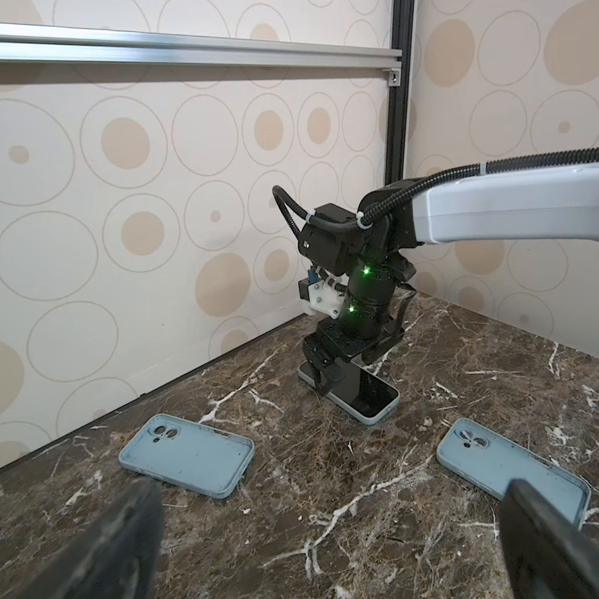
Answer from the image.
Comparing the case seen at x=178, y=450 and the phone seen at x=360, y=395, the more distant object is the phone.
Measured across, the case seen at x=178, y=450 comes to 7 cm.
distance from the phone seen at x=360, y=395 to the case seen at x=178, y=450 is roughly 24 cm
